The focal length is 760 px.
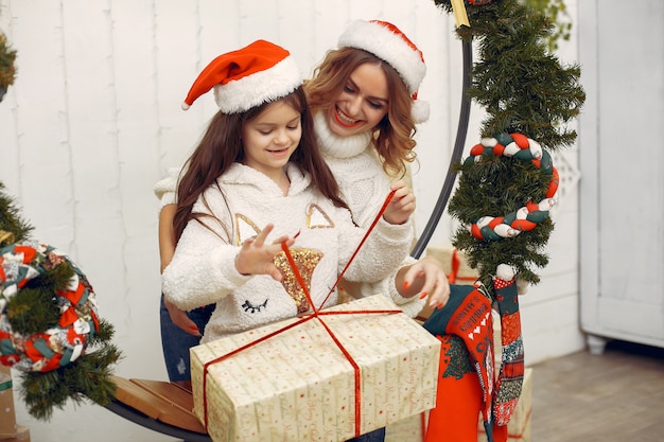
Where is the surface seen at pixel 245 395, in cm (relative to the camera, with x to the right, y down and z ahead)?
(-12, 24, 105)

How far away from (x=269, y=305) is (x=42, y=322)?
1.44 ft

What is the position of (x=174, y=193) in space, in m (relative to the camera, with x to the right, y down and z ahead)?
(-0.33, -0.06, 1.60)

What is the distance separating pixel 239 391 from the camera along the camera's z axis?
106 centimetres

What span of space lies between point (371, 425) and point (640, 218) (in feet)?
6.52

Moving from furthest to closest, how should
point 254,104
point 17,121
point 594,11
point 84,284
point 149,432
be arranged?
point 594,11 → point 149,432 → point 17,121 → point 254,104 → point 84,284

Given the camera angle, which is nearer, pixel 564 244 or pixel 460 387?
pixel 460 387

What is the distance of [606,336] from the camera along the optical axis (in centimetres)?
303

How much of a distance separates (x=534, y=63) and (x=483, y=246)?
1.22ft

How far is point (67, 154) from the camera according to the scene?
193 centimetres

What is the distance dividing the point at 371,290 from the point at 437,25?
4.64 feet

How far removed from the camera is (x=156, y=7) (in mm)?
2020

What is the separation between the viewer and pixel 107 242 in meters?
2.02

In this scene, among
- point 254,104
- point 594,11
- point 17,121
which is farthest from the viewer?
point 594,11

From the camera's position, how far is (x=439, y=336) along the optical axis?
1.48m

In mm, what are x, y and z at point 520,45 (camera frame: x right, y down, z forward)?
(362, -339, 1465)

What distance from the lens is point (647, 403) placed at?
252cm

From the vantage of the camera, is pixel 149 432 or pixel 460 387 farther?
pixel 149 432

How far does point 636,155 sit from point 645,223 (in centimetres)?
25

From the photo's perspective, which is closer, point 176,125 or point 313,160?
point 313,160

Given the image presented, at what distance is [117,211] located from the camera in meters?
2.03

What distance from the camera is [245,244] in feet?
3.73

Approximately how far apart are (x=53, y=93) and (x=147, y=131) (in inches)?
10.4
